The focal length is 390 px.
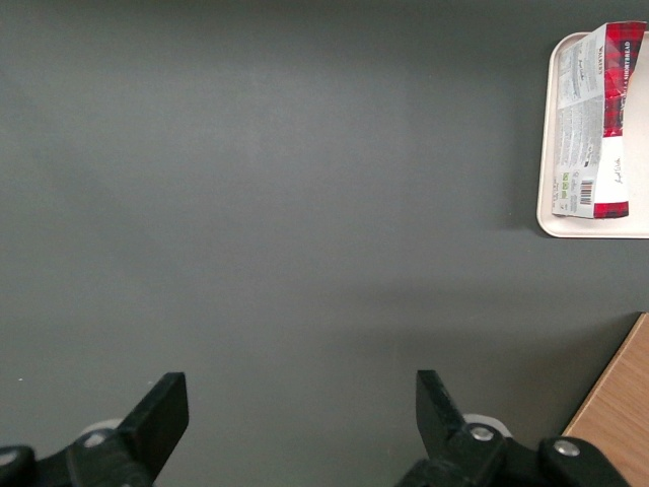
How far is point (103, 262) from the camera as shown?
23.32 inches

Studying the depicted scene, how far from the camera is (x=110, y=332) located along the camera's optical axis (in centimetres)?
61.0

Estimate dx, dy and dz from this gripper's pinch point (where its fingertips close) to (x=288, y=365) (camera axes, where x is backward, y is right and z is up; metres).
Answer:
(-0.440, -0.048, -0.127)

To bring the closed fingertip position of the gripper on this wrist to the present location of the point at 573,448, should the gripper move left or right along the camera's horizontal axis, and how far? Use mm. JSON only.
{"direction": "right", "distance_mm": 70}

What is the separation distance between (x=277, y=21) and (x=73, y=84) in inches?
11.89

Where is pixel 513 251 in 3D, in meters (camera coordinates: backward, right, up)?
(-0.558, 0.265, -0.003)

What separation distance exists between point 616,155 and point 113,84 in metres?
0.648

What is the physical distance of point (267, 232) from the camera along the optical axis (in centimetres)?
57.3

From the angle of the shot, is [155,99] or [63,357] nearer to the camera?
[155,99]

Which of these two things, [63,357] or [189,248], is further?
[63,357]

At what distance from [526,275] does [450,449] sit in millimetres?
532

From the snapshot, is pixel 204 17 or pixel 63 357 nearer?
pixel 204 17

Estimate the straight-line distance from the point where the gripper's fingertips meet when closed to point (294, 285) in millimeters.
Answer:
421

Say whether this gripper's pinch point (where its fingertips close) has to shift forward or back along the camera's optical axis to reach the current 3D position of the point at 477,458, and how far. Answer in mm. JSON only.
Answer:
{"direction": "back", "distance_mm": 70}

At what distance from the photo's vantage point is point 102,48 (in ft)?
1.780

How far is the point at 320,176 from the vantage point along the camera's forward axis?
0.556 metres

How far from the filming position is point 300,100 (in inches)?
21.28

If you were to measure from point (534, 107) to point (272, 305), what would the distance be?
46.0 centimetres

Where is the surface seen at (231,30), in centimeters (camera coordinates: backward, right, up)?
(-53.1, -13.0, 29.6)

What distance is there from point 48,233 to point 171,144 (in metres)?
0.238

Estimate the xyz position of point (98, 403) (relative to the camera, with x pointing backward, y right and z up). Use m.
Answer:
(-0.630, -0.369, -0.249)

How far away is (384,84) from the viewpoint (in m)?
0.532

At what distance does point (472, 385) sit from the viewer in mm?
594

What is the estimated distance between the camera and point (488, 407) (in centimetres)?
59.8

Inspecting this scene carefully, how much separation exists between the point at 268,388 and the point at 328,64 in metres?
0.482
